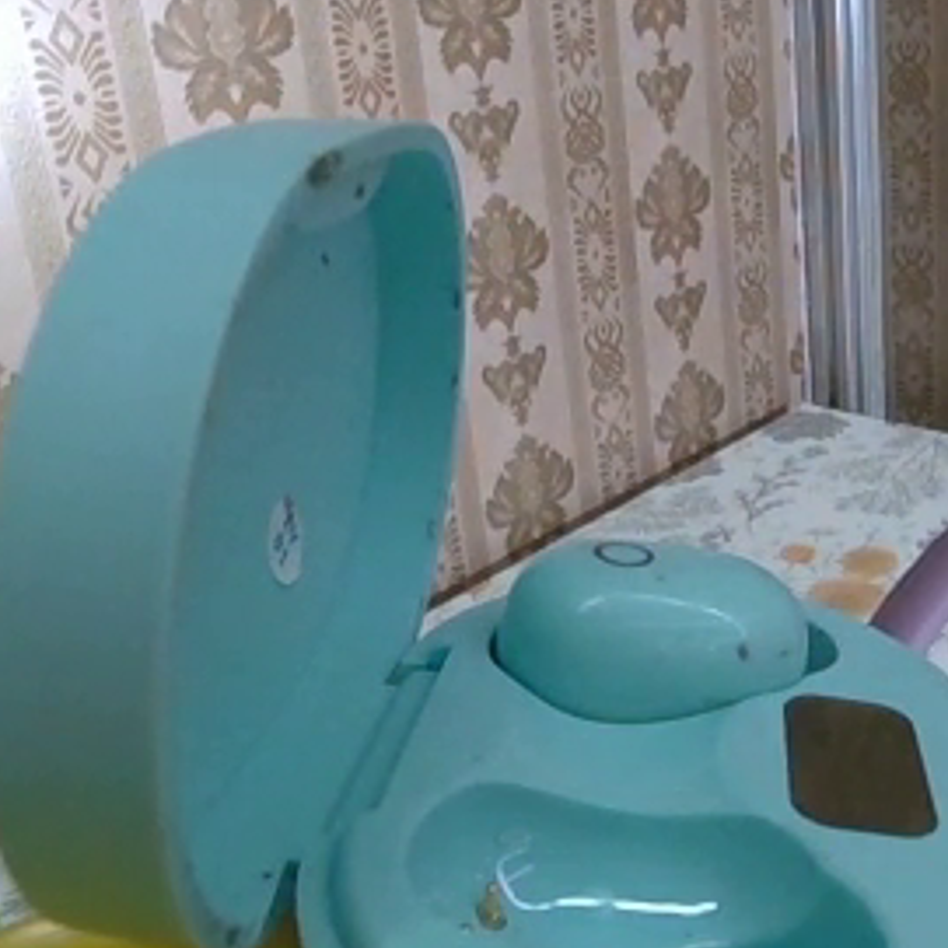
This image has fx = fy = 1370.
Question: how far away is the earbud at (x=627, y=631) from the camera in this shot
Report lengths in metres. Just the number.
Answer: 0.087

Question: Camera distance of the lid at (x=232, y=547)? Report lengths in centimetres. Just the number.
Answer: 7.5

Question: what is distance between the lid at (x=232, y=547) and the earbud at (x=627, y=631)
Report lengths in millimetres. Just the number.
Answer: 25

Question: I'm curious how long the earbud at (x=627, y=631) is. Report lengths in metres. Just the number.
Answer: 0.020

